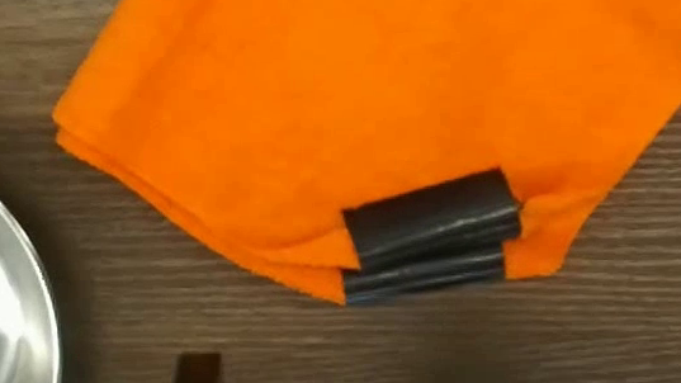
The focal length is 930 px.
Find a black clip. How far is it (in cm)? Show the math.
Position in the image: (434, 233)
Endpoints: (355, 249), (519, 221)
Size in pixels = √((519 − 355)² + (249 − 221)²) = 166 px
Real size ≈ 5.0 cm
Depth = focal length × real size ÷ size in pixels = 930 × 5.0 ÷ 166 = 28.0 cm
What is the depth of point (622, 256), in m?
0.301
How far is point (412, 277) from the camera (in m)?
0.290
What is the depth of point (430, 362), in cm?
31.5
